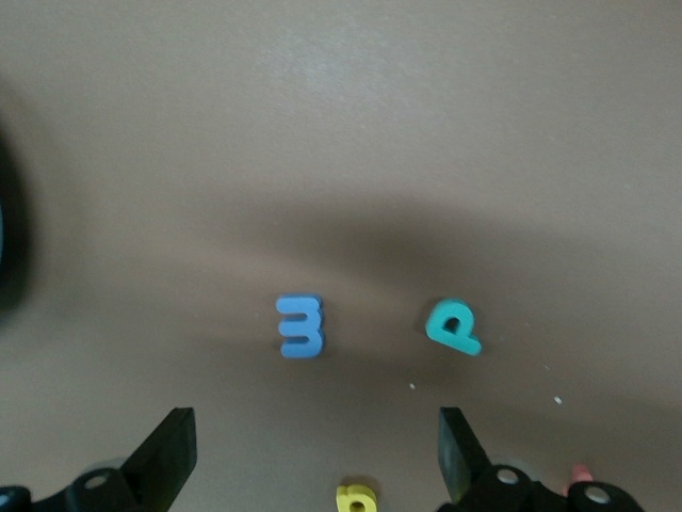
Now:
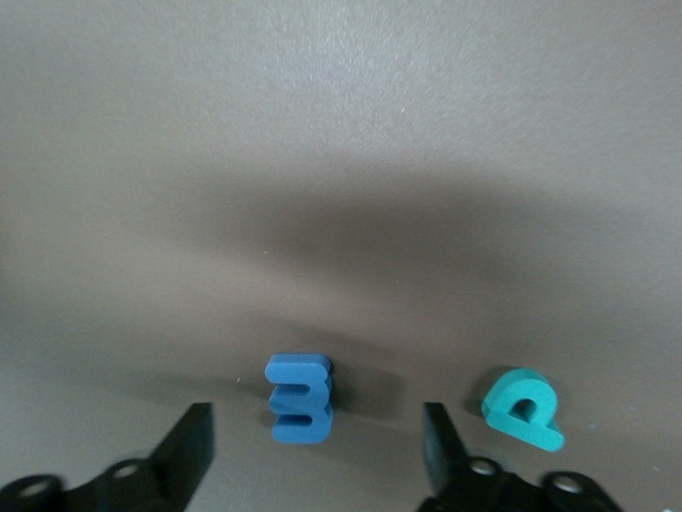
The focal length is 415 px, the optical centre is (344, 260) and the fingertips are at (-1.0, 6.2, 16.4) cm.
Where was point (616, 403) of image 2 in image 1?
[516, 321]
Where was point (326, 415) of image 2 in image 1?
[319, 335]
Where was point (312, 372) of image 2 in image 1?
[309, 305]
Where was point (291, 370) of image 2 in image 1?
[294, 304]
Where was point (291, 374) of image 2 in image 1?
[294, 307]
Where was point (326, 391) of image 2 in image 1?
[319, 318]
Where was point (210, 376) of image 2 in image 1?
[236, 316]
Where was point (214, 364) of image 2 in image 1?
[240, 303]
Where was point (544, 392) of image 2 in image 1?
[464, 312]
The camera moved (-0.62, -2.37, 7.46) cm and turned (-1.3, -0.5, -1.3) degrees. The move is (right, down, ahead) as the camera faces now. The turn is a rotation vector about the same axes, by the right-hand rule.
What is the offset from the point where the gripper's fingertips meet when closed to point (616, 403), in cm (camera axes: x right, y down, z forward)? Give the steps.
Match in image 1: (516, 321)
Lens distortion: small
With the camera's turn undone = (516, 321) rotated by (1.3, 0.5, 1.3) degrees = (518, 316)
Disparity in x = 518 - 616 = -98 px
Pixels from centre = 518 - 344 = 174 px
Depth = (focal length × move right - pixels from centre × move ahead) / disparity = (415 × (-0.62) - 174 × 7.46) / (-98) = (-257.3 - 1298.04) / (-98) = -1555.34 / (-98) = 15.9 cm
Right of the camera ≈ 10.6 cm
Down from the camera ≈ 5.6 cm
From the fingertips = (right, down, depth) - fingertips = (10.6, 5.6, 15.9) - (-1.0, 6.2, 16.4) = (11.6, -0.6, -0.5) cm
Between the fingers? no
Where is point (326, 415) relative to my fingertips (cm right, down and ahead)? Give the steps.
Match in image 1: (319, 335)
Lens distortion: small
With the camera's turn undone = (319, 335) rotated by (1.3, 0.5, 1.3) degrees = (321, 325)
Disparity in y = 325 - 415 = -90 px
Pixels from centre = 325 - 260 = 65 px
Depth = (focal length × move down - pixels from centre × move ahead) / disparity = (415 × (-2.37) - 65 × 7.46) / (-90) = (-983.55 - 484.9) / (-90) = -1468.45 / (-90) = 16.3 cm
Right of the camera = (x - centre x) × depth / focal length = (326 - 344) × 16.3 / 415 = -0.7 cm
Down from the camera = (y - centre y) × depth / focal length = (415 - 260) × 16.3 / 415 = 6.1 cm
From the fingertips = (right, down, depth) - fingertips = (-0.7, 6.1, 16.3) - (-1.0, 6.2, 16.4) = (0.3, -0.1, -0.1) cm
Between the fingers? yes
